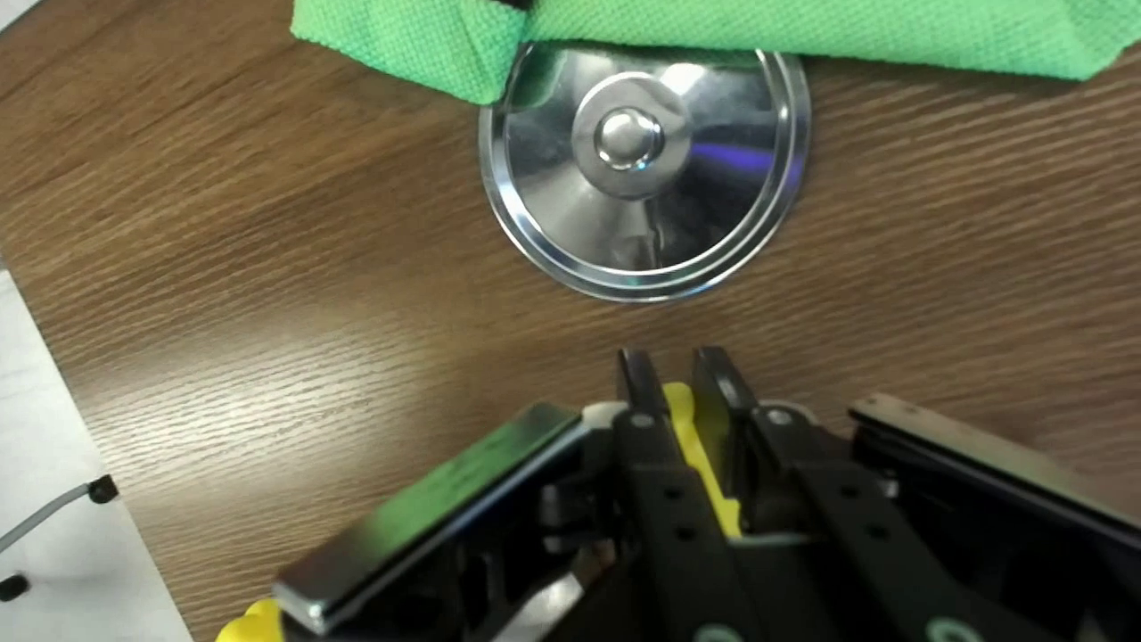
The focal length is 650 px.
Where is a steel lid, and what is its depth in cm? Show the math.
Position in the image: (637, 227)
Edges: (481, 165), (801, 181)
Size in the image = √((801 - 481)² + (181 - 165)²) = 320 px
Physical size ≈ 9.6 cm
Depth = focal length · physical size / size in the image = 650 · 9.6 / 320 = 19.5 cm
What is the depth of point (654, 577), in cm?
7.9
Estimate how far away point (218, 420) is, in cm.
27.2
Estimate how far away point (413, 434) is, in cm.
24.4
